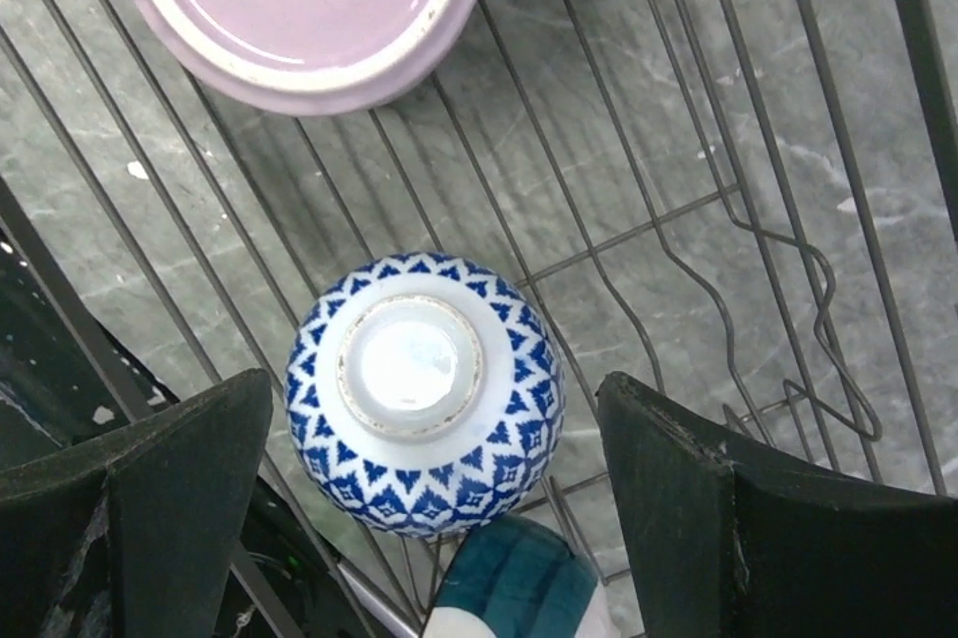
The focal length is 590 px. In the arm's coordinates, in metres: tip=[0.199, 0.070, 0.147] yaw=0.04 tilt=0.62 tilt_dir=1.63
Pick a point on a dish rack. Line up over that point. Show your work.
Dish rack: pixel (796, 401)
Going straight down, the gripper lands at: (441, 332)
Gap right in the picture ≈ 0.179 m
Gap up in the picture ≈ -0.063 m
Picture right, in the arm's axes = (cos(yaw), sin(yaw)) = (cos(0.04), sin(0.04)) = (0.999, 0.040)
Picture up, in the arm's axes = (-sin(yaw), cos(yaw)) = (-0.040, 0.999)
Move = gap right × picture right + gap up × picture up = 0.179 × (0.999, 0.040) + (-0.063) × (-0.040, 0.999) = (0.181, -0.056) m
New position = tip + move = (0.199, 0.070) + (0.181, -0.056) = (0.380, 0.014) m
Distance to move = √(0.181² + (-0.056)²) = 0.189 m
Lined up before the move (within 0.02 m)? 0.189 ≥ 0.02, so no
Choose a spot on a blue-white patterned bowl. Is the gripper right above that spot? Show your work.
Blue-white patterned bowl: pixel (427, 378)
Going straight down, the gripper lands at: (441, 332)
Gap right in the picture ≈ -0.005 m
Gap up in the picture ≈ -0.013 m
Picture right, in the arm's axes = (cos(yaw), sin(yaw)) = (cos(0.04), sin(0.04)) = (0.999, 0.040)
Picture up, in the arm's axes = (-sin(yaw), cos(yaw)) = (-0.040, 0.999)
Move = gap right × picture right + gap up × picture up = -0.005 × (0.999, 0.040) + (-0.013) × (-0.040, 0.999) = (-0.004, -0.013) m
New position = tip + move = (0.199, 0.070) + (-0.004, -0.013) = (0.195, 0.057) m
Distance to move = √((-0.004)² + (-0.013)²) = 0.014 m
Lined up (within 0.02 m)? 0.014 < 0.02, so yes
